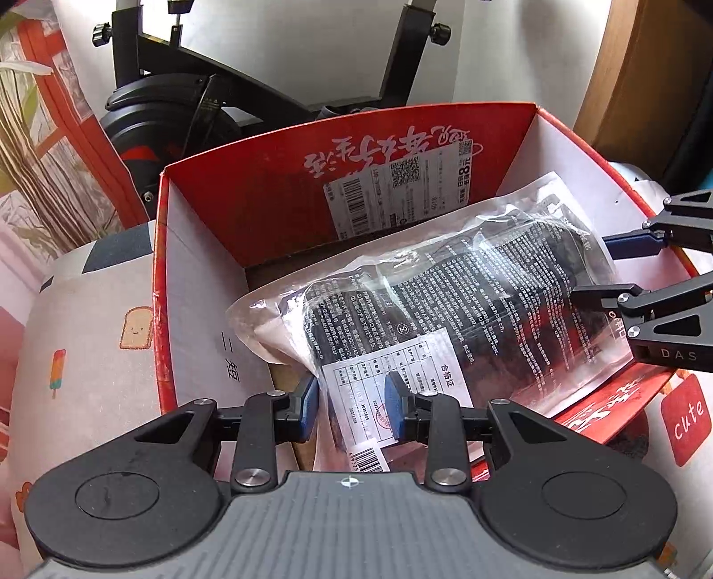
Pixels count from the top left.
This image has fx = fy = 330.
Query: Depth ordering question: the black exercise bike seen at (178, 103) in front of the open red cardboard box seen at (268, 196) relative to the camera? (Y/N)
Result: N
Query: Say whether the spot at (556, 340) is located less than 23 centimetres from the camera that shot this. (Y/N)
Result: Y
Query: Depth comparison between the spot at (118, 219) and the spot at (520, 204): which is farther?
Result: the spot at (118, 219)
Query: Camera distance of the spot at (368, 302), in cm? No need to be exact. Say it as you would aloud.
Result: eighteen centimetres
